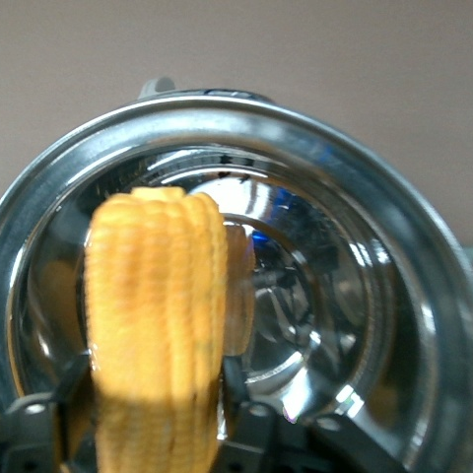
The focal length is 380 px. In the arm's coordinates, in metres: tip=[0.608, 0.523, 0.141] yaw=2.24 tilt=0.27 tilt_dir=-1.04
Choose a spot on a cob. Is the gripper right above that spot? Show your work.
Cob: at (154, 315)
Where the gripper would land: (159, 376)
Error right in the picture ≈ 0.006 m
Error up in the picture ≈ 0.033 m
Picture right, in the arm's axes = (cos(yaw), sin(yaw)) = (cos(2.24), sin(2.24)) = (-0.620, 0.784)
Picture up, in the arm's axes = (-sin(yaw), cos(yaw)) = (-0.784, -0.620)
Move = error right × picture right + error up × picture up = 0.006 × (-0.620, 0.784) + 0.033 × (-0.784, -0.620) = (-0.030, -0.016) m
Goal = tip + move = (0.608, 0.523) + (-0.030, -0.016) = (0.578, 0.507) m
Distance to move = √((-0.030)² + (-0.016)²) = 0.034 m
Lined up (within 0.02 m)? 0.034 ≥ 0.02, so no
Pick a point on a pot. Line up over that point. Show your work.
Pot: at (379, 227)
Where the gripper would land: (159, 376)
Error right in the picture ≈ 0.092 m
Error up in the picture ≈ 0.063 m
Picture right, in the arm's axes = (cos(yaw), sin(yaw)) = (cos(2.24), sin(2.24)) = (-0.620, 0.784)
Picture up, in the arm's axes = (-sin(yaw), cos(yaw)) = (-0.784, -0.620)
Move = error right × picture right + error up × picture up = 0.092 × (-0.620, 0.784) + 0.063 × (-0.784, -0.620) = (-0.106, 0.033) m
Goal = tip + move = (0.608, 0.523) + (-0.106, 0.033) = (0.502, 0.556) m
Distance to move = √((-0.106)² + 0.033²) = 0.111 m
Lined up already (within 0.02 m)? 0.111 ≥ 0.02, so no
